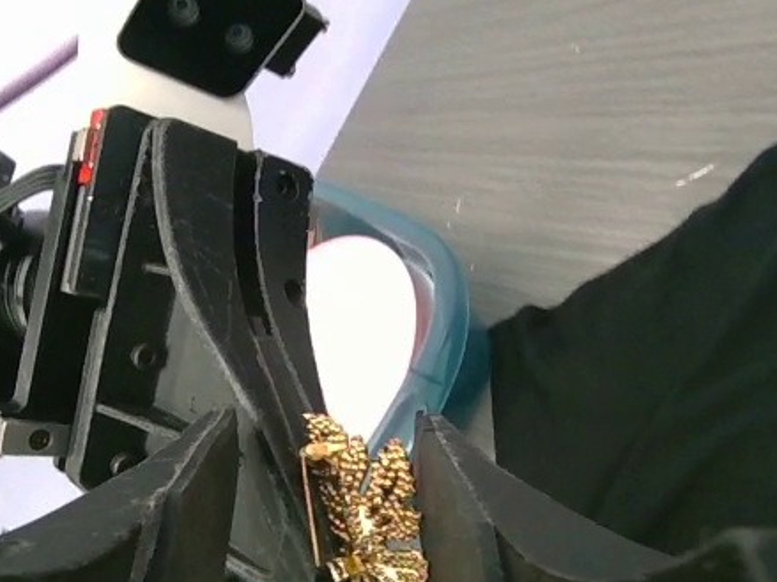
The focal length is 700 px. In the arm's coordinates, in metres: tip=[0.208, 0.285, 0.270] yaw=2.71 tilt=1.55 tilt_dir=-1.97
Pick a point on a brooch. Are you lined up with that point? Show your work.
Brooch: at (363, 524)
Spot straight below the gripper: (324, 433)
Error right in the image ≈ 0.005 m
Error up in the image ≈ -0.021 m
Image right, in the arm's axes = (cos(yaw), sin(yaw)) = (cos(2.71), sin(2.71)) = (-0.908, 0.418)
Image up, in the arm's axes = (-sin(yaw), cos(yaw)) = (-0.418, -0.908)
Move = error right * image right + error up * image up = 0.005 * (-0.908, 0.418) + (-0.021) * (-0.418, -0.908) = (0.004, 0.021) m
Goal = tip + move = (0.208, 0.285) + (0.004, 0.021) = (0.212, 0.306) m
Distance to move = sqrt(0.004^2 + 0.021^2) = 0.021 m
Lined up (within 0.02 m)? 0.021 >= 0.02, so no
